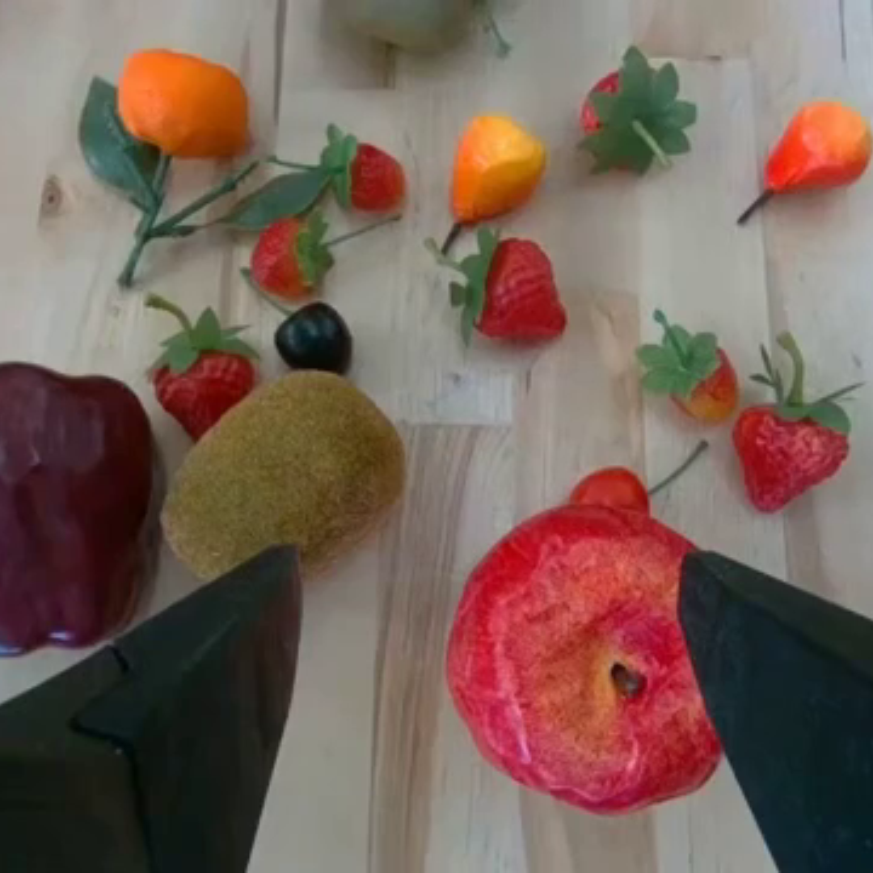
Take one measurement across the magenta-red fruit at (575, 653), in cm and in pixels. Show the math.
Physical size ≈ 7.1 cm
Edges: (557, 508), (595, 811)
Size in the image = √((595 - 557)² + (811 - 508)²) = 305 px
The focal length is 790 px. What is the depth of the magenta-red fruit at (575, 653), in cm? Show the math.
Distance = focal length × physical size / size in the image = 790 × 7.1 / 305 = 18.4 cm
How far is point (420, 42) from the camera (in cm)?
28.1
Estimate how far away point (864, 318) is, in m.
0.264
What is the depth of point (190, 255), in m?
0.281
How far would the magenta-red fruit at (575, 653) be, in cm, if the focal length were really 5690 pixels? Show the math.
Distance = focal length × physical size / size in the image = 5690 × 7.1 / 305 = 132.5 cm
